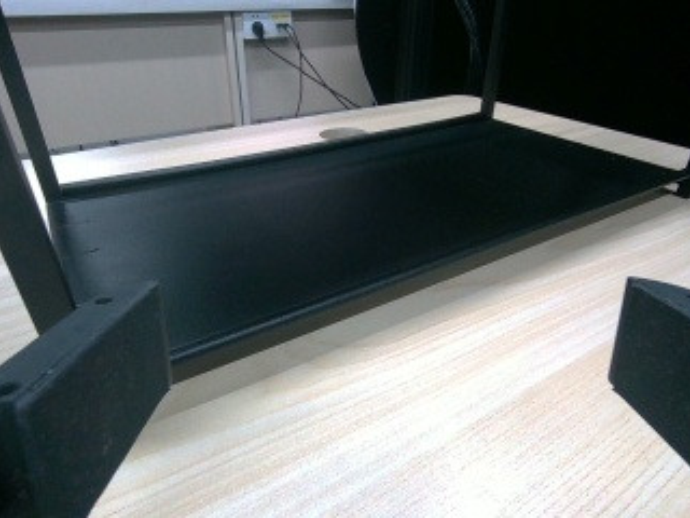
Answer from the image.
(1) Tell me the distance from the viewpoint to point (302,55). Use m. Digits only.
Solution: 1.691
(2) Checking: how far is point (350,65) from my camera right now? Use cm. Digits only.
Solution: 181.1
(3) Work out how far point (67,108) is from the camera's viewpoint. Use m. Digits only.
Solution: 1.376
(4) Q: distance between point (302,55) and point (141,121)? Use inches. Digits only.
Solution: 24.2
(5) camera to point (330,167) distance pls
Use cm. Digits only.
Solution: 31.7
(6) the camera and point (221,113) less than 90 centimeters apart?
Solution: no
